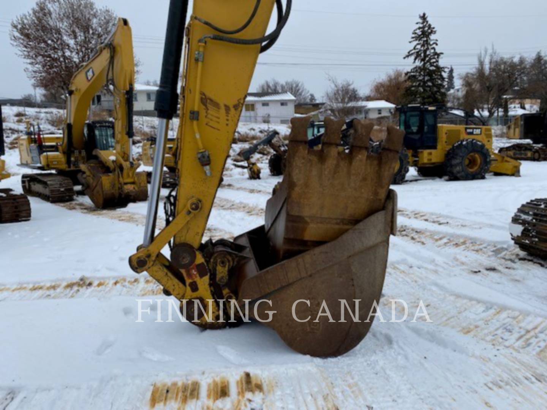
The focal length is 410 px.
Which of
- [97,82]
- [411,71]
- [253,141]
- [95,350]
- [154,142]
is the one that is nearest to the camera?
[95,350]

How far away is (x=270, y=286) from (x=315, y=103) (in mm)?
61624

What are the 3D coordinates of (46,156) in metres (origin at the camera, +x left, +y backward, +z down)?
(6.24, -11.38, -1.32)

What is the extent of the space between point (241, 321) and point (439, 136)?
11.8 meters

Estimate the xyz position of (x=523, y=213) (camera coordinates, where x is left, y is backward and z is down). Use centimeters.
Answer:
(-303, -503, 10)

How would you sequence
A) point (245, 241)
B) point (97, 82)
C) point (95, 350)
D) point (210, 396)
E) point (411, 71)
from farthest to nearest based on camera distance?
point (411, 71) > point (97, 82) > point (245, 241) > point (95, 350) > point (210, 396)

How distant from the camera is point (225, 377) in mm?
2455

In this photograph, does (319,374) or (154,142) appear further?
(154,142)

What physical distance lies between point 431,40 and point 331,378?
3796 cm

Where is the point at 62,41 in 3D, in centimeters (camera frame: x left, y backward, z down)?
(1121, -2203, -867)

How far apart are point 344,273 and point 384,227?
0.39 meters

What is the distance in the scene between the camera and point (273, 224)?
3.13 meters

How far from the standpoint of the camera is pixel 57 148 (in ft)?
41.0

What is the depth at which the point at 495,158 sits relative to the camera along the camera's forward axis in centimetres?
1333

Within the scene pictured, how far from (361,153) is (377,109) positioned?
5346cm

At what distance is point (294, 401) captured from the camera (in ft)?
7.36

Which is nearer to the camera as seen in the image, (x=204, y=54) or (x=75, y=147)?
(x=204, y=54)

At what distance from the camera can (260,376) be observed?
2455 mm

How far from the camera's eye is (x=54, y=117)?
85.3 feet

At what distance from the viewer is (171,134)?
2258 cm

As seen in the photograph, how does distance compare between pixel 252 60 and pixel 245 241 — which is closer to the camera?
pixel 252 60

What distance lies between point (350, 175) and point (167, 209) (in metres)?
1.33

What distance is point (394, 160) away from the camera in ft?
8.40
